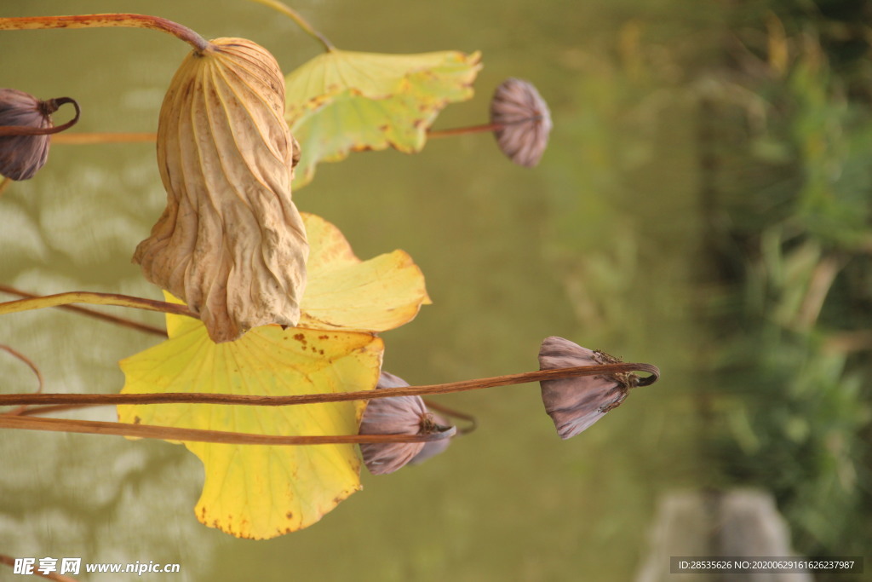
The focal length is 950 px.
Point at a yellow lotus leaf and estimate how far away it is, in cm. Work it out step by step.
Pixel: (283, 371)
Edge pixels: (196, 515), (398, 250)
Size in the image = √((398 − 196)² + (515 − 250)²) = 333 px
Physical size ≈ 27.0 cm
Distance from the camera = focal length × physical size / size in the image = 950 × 27.0 / 333 = 77.0 cm
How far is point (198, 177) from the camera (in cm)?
66.1
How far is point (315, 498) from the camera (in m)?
0.751
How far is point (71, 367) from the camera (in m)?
1.102
